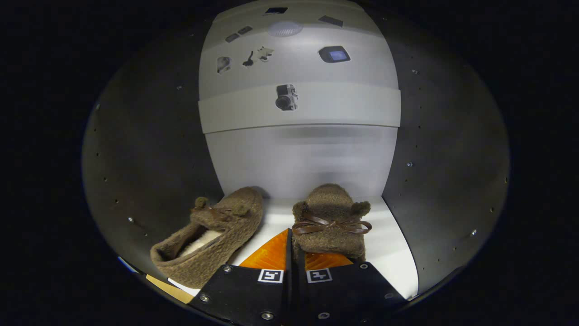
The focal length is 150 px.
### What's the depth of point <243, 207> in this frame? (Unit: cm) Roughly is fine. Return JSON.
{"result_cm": 16}

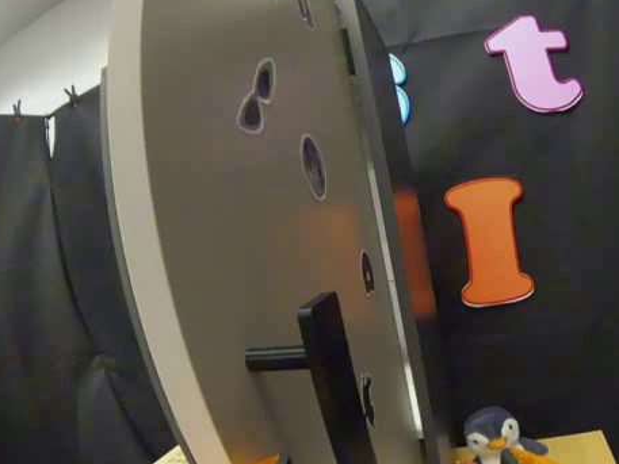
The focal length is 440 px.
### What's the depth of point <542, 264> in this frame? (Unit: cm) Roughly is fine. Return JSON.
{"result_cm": 79}

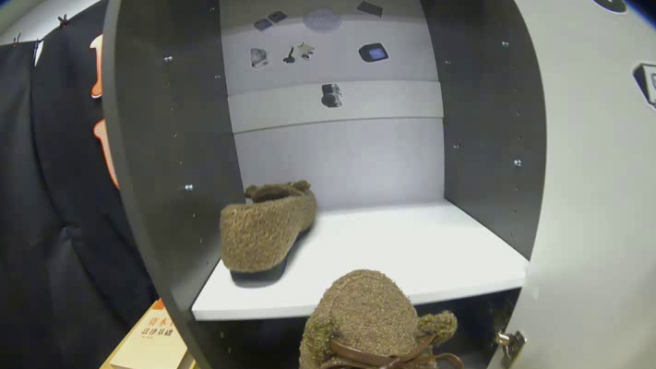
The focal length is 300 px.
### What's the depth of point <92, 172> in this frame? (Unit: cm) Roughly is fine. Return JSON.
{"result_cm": 63}

